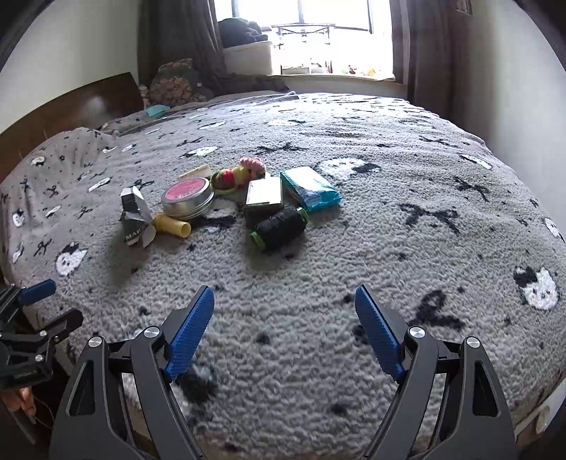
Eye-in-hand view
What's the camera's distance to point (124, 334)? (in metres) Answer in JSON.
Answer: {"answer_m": 0.131}
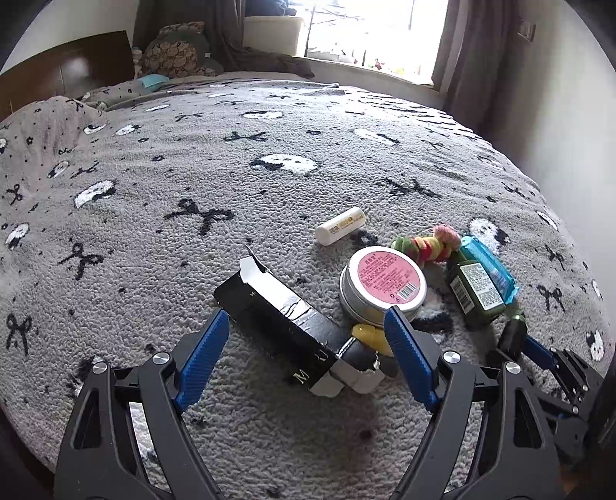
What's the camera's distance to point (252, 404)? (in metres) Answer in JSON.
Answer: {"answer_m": 0.119}
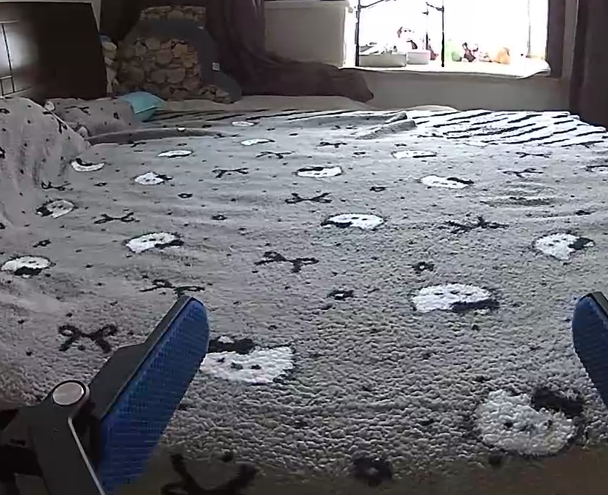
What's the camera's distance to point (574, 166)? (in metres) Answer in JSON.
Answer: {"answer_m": 0.819}
